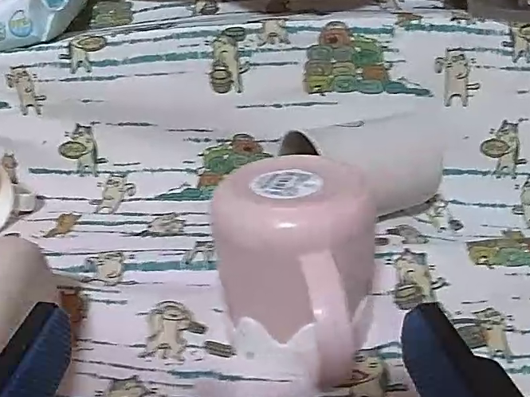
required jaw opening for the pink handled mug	7.6 centimetres
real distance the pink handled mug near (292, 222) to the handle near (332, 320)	4.7 centimetres
